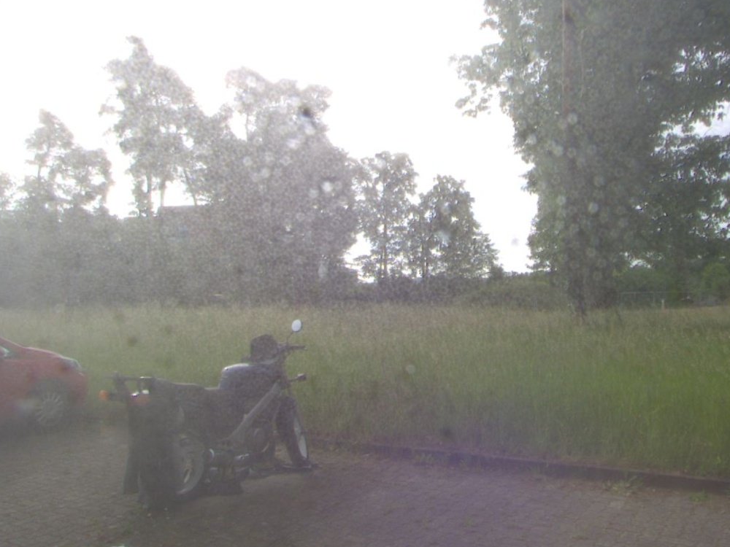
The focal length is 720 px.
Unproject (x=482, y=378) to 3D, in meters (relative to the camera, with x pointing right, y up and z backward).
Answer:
(1.24, -1.07, -7.47)

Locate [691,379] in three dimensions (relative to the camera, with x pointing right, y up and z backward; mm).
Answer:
(3316, -1040, -7142)

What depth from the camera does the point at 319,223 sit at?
56423 mm

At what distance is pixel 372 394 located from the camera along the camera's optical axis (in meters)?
7.68

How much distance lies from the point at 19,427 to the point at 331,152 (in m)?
46.3

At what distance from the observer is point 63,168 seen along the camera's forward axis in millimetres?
77285

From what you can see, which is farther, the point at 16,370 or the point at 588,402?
the point at 16,370

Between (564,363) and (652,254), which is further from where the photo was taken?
(652,254)

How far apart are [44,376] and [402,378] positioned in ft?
13.9

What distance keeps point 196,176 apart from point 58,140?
3004 centimetres

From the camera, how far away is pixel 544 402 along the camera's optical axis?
22.0 feet

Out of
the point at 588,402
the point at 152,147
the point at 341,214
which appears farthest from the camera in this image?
the point at 341,214

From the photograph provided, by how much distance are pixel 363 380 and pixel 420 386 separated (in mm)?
652

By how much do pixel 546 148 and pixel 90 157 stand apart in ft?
201

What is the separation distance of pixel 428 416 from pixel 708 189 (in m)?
20.0

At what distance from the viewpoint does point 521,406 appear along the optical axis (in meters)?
6.95

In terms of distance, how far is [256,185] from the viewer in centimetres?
5687

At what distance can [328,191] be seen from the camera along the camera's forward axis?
191ft

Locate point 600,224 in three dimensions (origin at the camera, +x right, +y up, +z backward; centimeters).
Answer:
(680, 136, -2050)

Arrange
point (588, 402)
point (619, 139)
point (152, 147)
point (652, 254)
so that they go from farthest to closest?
point (152, 147) > point (652, 254) > point (619, 139) > point (588, 402)

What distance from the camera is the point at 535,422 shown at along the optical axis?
6.75m

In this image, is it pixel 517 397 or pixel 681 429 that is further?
pixel 517 397

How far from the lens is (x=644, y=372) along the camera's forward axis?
7.19 metres
